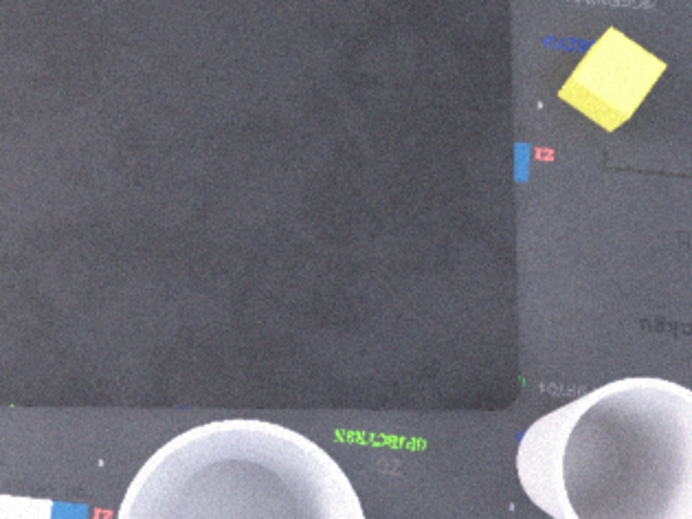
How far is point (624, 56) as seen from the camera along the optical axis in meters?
0.562

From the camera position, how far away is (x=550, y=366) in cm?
57.0

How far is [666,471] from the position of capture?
522mm

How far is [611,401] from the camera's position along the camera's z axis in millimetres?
514

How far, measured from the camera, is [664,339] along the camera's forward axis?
57.7 centimetres

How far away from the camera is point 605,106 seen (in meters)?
0.565

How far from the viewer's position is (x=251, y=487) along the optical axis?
545mm

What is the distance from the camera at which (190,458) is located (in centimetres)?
49.0
